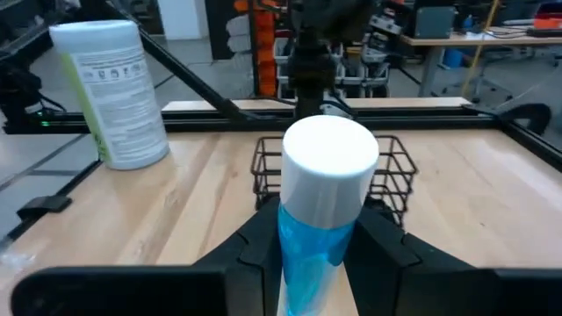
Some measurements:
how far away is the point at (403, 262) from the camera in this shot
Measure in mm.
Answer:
Maybe 59 mm.
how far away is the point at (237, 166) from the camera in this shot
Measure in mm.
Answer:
Maybe 455 mm.
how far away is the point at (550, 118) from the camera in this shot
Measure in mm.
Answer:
Maybe 518 mm.
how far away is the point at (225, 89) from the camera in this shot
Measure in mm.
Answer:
Maybe 3225 mm.
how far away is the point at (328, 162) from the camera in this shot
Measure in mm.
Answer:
Maybe 61 mm.
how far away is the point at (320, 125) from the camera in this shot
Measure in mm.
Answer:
Maybe 70 mm.
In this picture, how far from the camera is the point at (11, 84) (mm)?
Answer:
The camera is 529 mm from the point at (11, 84).
